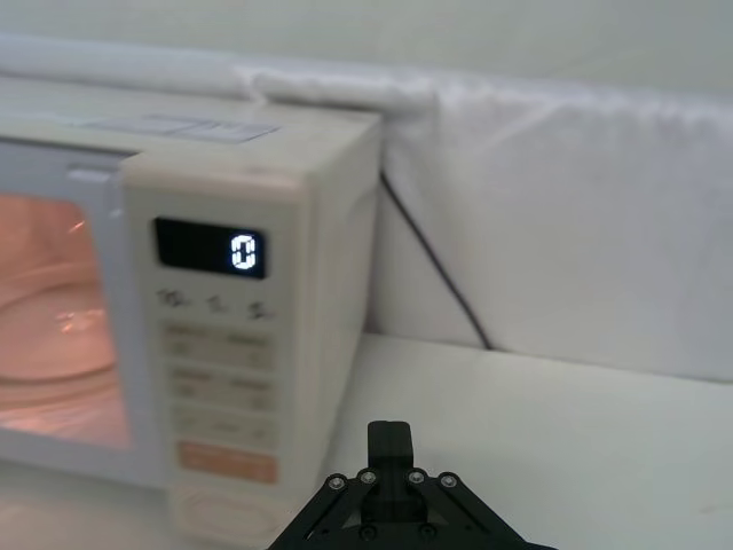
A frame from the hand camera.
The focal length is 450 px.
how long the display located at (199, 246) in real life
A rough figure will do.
5 centimetres

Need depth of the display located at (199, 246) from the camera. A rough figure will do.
20 centimetres

